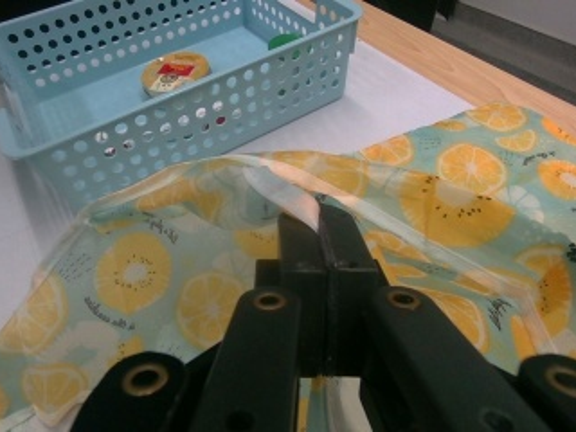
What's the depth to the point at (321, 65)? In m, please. Somewhere near 0.335 m.
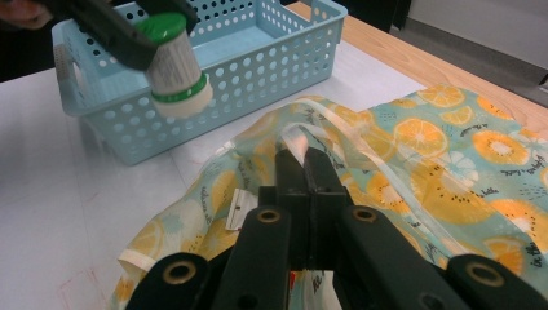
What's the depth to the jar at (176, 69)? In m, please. Somewhere near 0.163 m.
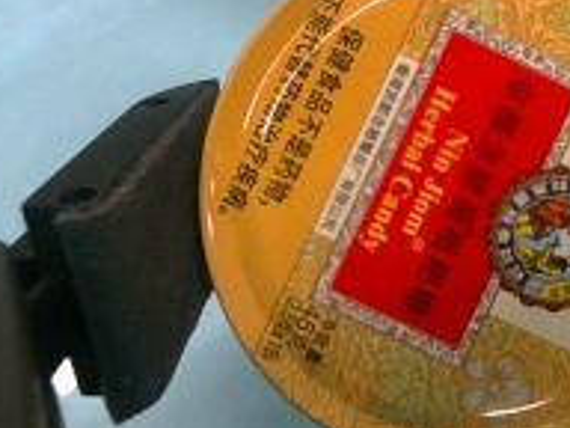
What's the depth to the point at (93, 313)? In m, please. Somewhere near 0.072 m.
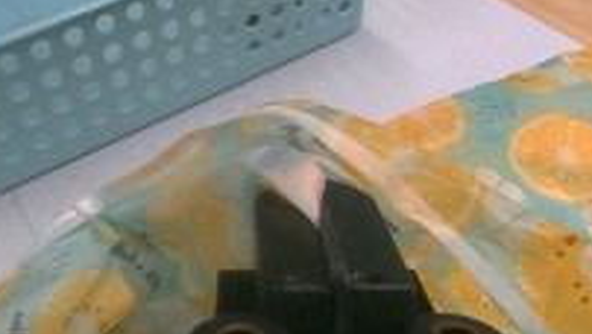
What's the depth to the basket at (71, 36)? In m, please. Somewhere near 0.265 m.
